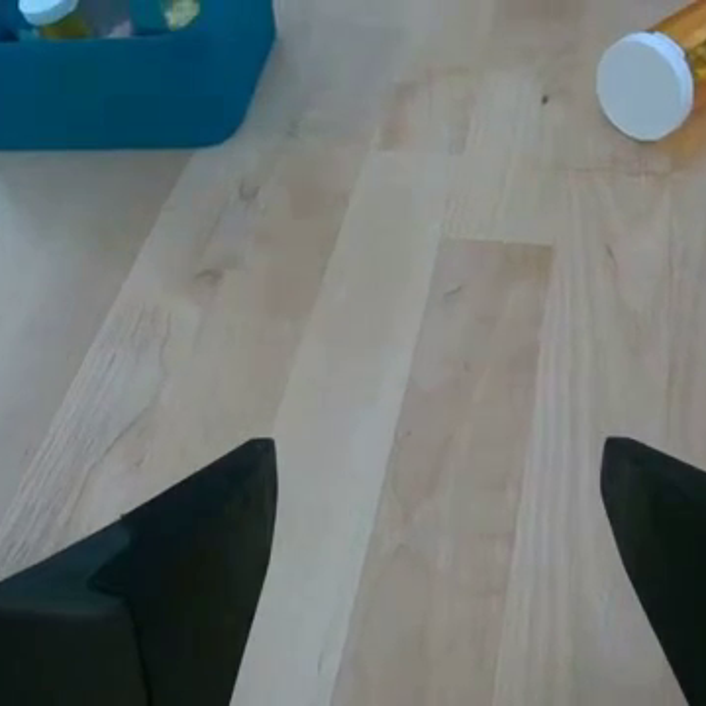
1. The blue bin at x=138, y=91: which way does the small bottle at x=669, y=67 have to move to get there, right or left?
left
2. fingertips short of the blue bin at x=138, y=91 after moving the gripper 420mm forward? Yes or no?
no
